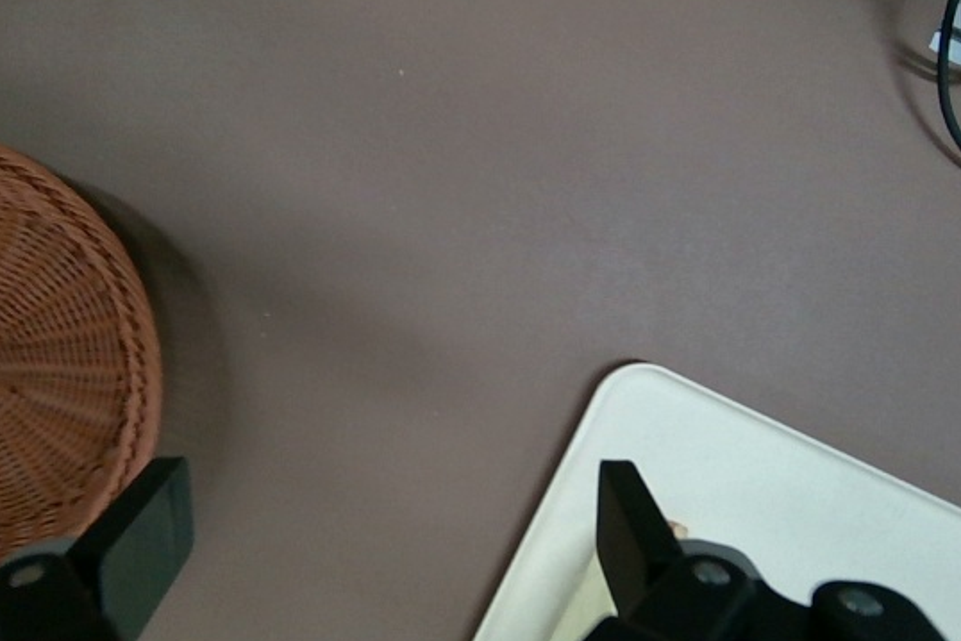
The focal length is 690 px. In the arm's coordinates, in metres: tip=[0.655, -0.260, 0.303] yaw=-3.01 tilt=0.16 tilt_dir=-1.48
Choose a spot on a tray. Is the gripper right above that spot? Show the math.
Tray: at (768, 486)
Spot straight below the gripper: (428, 324)
Offset right in the image ≈ 0.227 m
Offset up in the image ≈ -0.113 m
Image right, in the arm's axes = (cos(yaw), sin(yaw)) = (cos(-3.01), sin(-3.01)) = (-0.991, -0.131)
Image up, in the arm's axes = (-sin(yaw), cos(yaw)) = (0.131, -0.991)
Move = offset right · image right + offset up · image up = 0.227 · (-0.991, -0.131) + (-0.113) · (0.131, -0.991) = (-0.240, 0.082) m
Goal = tip + move = (0.655, -0.260) + (-0.240, 0.082) = (0.415, -0.178) m
Length of the move = √((-0.240)² + 0.082²) = 0.254 m
Lined up (within 0.02 m)? 0.254 ≥ 0.02, so no
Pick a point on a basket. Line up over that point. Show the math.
Basket: at (2, 365)
Spot straight below the gripper: (428, 324)
Offset right in the image ≈ -0.277 m
Offset up in the image ≈ -0.020 m
Image right, in the arm's axes = (cos(yaw), sin(yaw)) = (cos(-3.01), sin(-3.01)) = (-0.991, -0.131)
Image up, in the arm's axes = (-sin(yaw), cos(yaw)) = (0.131, -0.991)
Move = offset right · image right + offset up · image up = -0.277 · (-0.991, -0.131) + (-0.020) · (0.131, -0.991) = (0.272, 0.056) m
Goal = tip + move = (0.655, -0.260) + (0.272, 0.056) = (0.927, -0.204) m
Length of the move = √(0.272² + 0.056²) = 0.278 m
Lined up before moving (within 0.02 m)? 0.278 ≥ 0.02, so no
